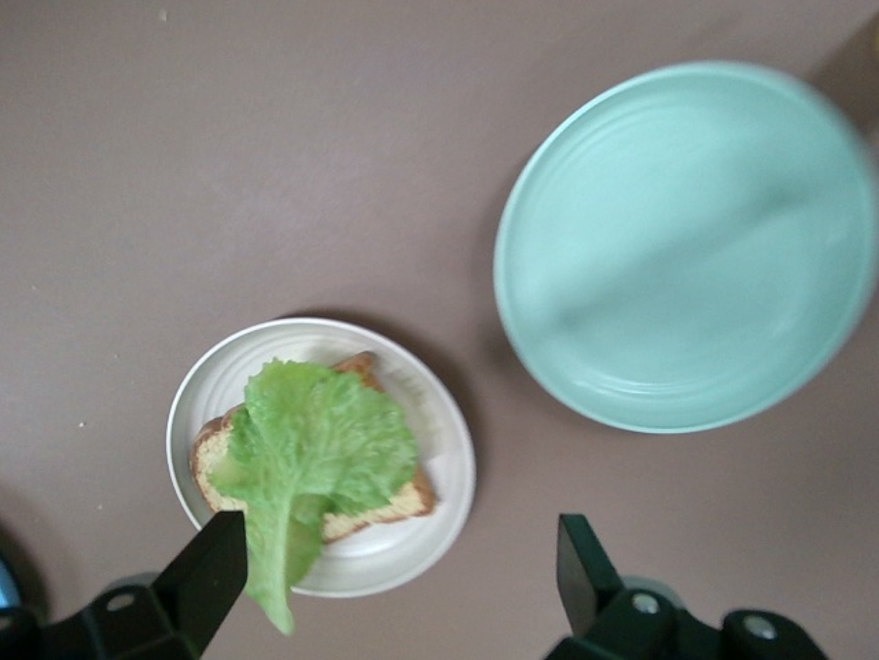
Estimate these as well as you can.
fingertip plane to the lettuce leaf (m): 0.146
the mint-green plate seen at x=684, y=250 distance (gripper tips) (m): 0.229
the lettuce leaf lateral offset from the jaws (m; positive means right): -0.059
